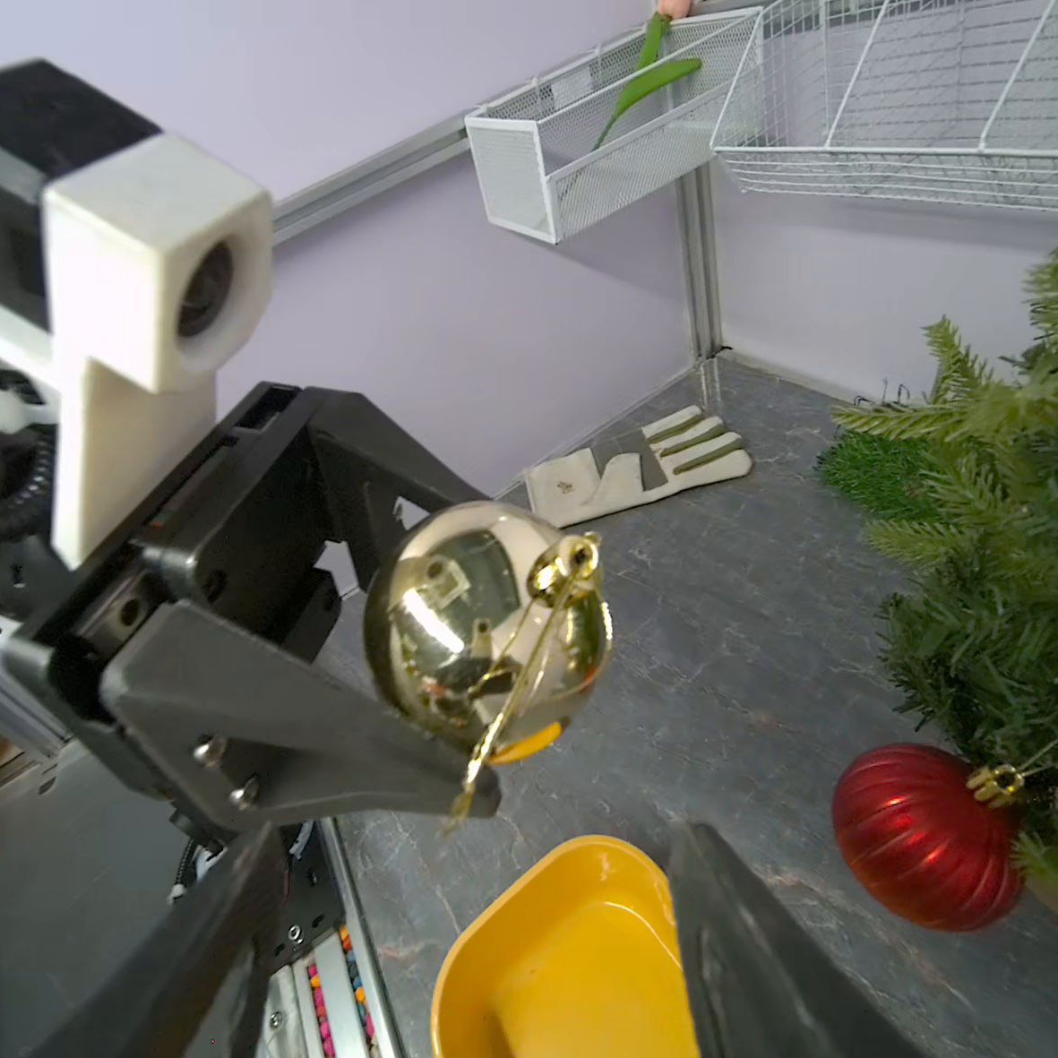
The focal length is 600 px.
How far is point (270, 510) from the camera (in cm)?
16.0
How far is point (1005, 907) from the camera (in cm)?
19.9
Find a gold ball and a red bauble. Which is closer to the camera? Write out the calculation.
Gold ball: at (463, 593), depth ≈ 12.6 cm
Red bauble: at (924, 843), depth ≈ 20.2 cm
Depths: 12.6 < 20.2
Closer: gold ball
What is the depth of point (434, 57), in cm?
60.6
